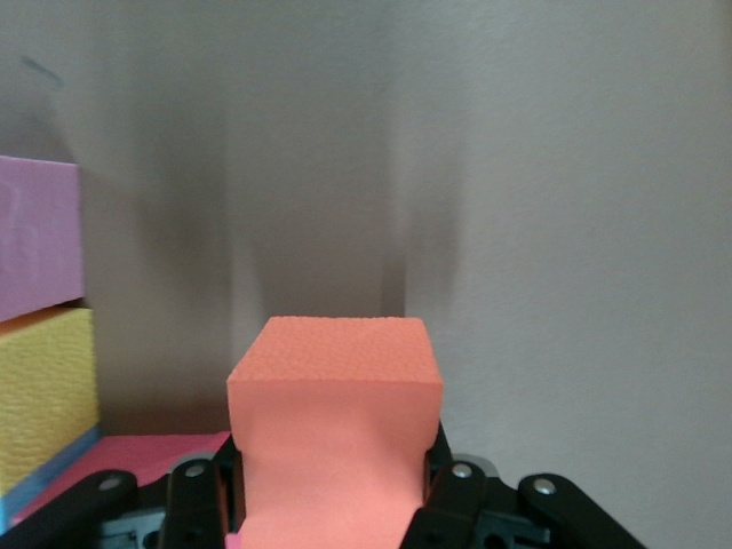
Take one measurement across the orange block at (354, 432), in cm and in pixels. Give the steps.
Actual size ≈ 5.7 cm
Endpoints: (232, 432), (436, 432)
Size in pixels = 436 - 232 = 204 px
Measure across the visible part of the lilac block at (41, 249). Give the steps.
Actual size ≈ 6.1 cm
Endpoints: (41, 161), (41, 308)
Size in pixels = 308 - 161 = 147 px
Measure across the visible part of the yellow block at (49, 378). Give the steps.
Actual size ≈ 6.5 cm
Endpoints: (49, 309), (49, 459)
Size in pixels = 459 - 309 = 150 px
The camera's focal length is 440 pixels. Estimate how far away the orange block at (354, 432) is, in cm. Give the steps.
Distance = focal length * actual size / size in pixels = 440 * 5.7 / 204 = 12.3 cm
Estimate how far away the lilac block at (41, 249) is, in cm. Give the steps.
Distance = focal length * actual size / size in pixels = 440 * 6.1 / 147 = 18.3 cm
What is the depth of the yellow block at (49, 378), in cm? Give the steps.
Distance = focal length * actual size / size in pixels = 440 * 6.5 / 150 = 19.1 cm
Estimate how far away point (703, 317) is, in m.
0.203
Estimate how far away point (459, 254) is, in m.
0.203
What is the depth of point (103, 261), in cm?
21.0
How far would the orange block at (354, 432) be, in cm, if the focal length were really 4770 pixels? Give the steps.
Distance = focal length * actual size / size in pixels = 4770 * 5.7 / 204 = 133.3 cm
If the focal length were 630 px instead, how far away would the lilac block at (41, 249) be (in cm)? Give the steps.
Distance = focal length * actual size / size in pixels = 630 * 6.1 / 147 = 26.1 cm
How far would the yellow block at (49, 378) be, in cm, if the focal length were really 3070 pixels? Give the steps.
Distance = focal length * actual size / size in pixels = 3070 * 6.5 / 150 = 133.0 cm
